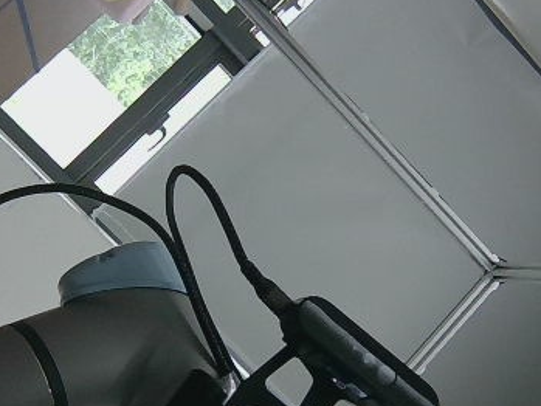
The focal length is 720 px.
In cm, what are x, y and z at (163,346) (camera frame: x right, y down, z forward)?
(-6.5, 8.7, 43.2)

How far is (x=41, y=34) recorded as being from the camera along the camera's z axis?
114.9 cm

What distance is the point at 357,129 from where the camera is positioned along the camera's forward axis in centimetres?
145.4

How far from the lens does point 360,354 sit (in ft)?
1.203

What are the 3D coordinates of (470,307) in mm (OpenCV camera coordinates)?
(406, 213, 1468)

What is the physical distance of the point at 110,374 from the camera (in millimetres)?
414

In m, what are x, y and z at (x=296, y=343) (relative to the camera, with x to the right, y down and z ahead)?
(0.014, 0.073, 0.374)

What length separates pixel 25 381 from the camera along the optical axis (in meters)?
0.383

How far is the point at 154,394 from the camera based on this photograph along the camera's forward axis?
1.383 ft

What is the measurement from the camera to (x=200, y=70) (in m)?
2.821

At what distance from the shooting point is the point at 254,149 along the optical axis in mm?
2734

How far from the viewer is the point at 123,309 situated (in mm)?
437
